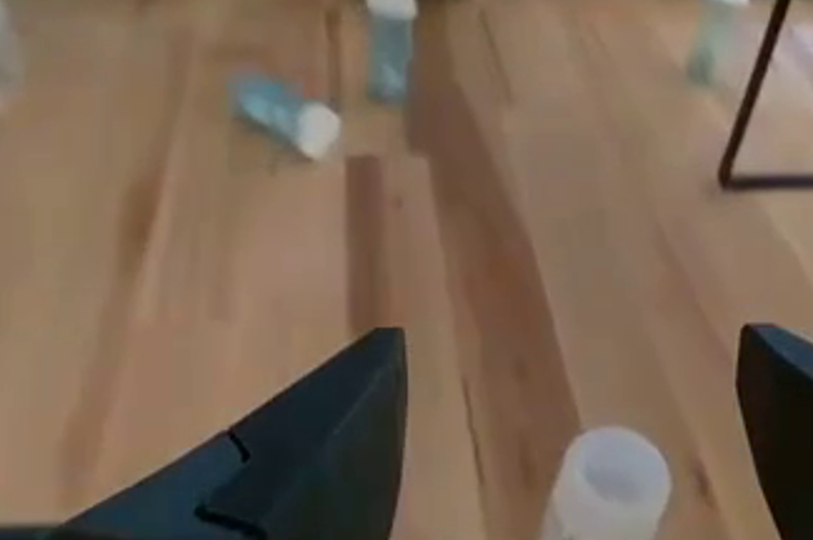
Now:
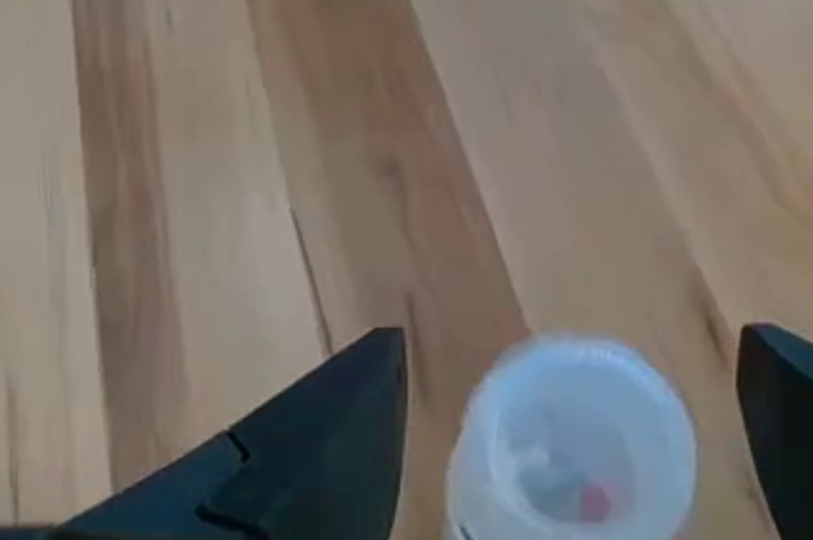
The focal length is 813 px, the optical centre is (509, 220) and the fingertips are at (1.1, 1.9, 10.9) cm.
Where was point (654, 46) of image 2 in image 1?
[684, 320]
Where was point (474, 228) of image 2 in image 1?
[565, 406]
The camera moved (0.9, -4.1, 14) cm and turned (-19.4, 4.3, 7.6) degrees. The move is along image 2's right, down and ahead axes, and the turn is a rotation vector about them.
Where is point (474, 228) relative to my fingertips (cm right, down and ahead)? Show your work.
Same point in image 1: (565, 406)
Lens distortion: small
Without the rotation = (565, 406) rotated by (19.4, -4.3, -7.6) degrees = (508, 123)
Shift in y = 123 - 228 = -105 px
Pixels from centre = 123 - 220 = -97 px
Depth = (focal length * move down - pixels from centre * move ahead) / shift = (813 * (-4.1) - (-97) * 14) / (-105) = (-3333.3 - (-1358)) / (-105) = -1975.3 / (-105) = 18.8 cm
Right of the camera = (x - centre x) * depth / focal length = (474 - 509) * 18.8 / 813 = -0.8 cm
Down from the camera = (y - centre y) * depth / focal length = (228 - 220) * 18.8 / 813 = 0.2 cm
From the fingertips = (right, down, depth) - fingertips = (-0.8, 0.2, 18.8) - (1.1, 1.9, 10.9) = (-1.9, -1.7, 7.9) cm
Between the fingers? no
